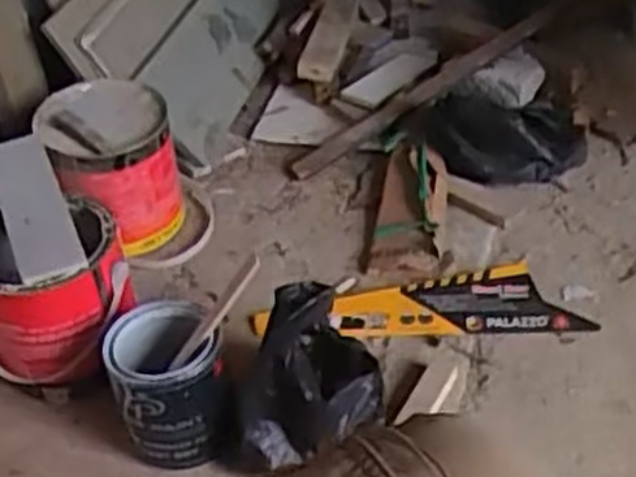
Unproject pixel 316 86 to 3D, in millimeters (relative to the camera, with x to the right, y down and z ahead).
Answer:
(-2, -218, 1385)

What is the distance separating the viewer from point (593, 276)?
1088mm

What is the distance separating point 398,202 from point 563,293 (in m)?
0.244

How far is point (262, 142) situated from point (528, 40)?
1.355 ft

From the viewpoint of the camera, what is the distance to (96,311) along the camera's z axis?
949 millimetres

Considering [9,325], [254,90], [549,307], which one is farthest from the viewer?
[254,90]

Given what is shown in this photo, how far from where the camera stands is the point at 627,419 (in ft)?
3.054

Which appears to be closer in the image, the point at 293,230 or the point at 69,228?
the point at 69,228

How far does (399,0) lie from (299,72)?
0.357 meters

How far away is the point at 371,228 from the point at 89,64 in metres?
0.402

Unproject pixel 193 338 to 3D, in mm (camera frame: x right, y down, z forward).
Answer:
(-116, 93, 905)

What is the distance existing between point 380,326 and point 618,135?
18.91 inches

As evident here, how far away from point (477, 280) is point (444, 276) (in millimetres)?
38

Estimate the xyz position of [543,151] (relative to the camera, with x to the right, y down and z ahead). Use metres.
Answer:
(0.280, -0.109, 1.185)

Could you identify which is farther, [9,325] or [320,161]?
[320,161]

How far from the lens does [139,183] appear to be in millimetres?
1094

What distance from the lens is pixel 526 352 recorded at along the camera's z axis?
1.012 metres

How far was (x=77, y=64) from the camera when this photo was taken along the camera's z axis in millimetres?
1208

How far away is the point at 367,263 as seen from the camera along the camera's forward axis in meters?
1.131

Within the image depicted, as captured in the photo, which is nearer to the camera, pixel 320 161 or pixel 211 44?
pixel 320 161

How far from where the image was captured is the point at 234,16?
1.476 meters

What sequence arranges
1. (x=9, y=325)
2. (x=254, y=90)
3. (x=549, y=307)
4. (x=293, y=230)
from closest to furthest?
(x=9, y=325) < (x=549, y=307) < (x=293, y=230) < (x=254, y=90)

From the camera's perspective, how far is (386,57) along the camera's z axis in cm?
148.3
